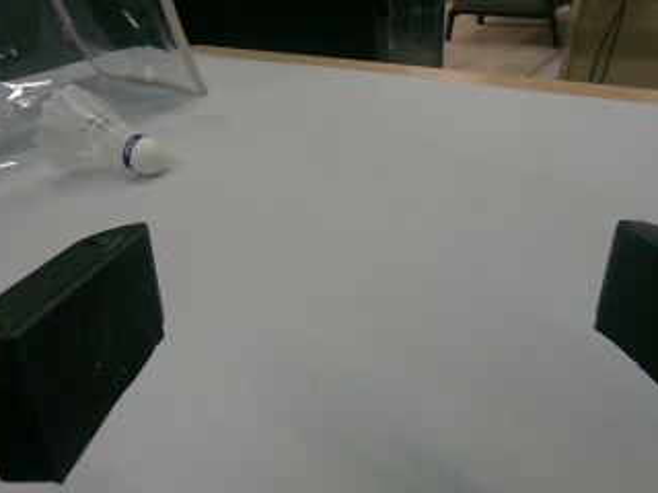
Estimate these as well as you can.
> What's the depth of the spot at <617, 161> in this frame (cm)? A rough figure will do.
That's 27 centimeters.
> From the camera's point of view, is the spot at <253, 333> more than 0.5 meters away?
No
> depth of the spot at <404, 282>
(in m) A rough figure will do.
I'd say 0.20 meters.
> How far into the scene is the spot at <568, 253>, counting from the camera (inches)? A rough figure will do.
8 inches, roughly.
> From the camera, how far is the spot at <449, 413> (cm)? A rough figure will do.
15 centimeters or so.
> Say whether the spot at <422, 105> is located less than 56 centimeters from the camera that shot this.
Yes
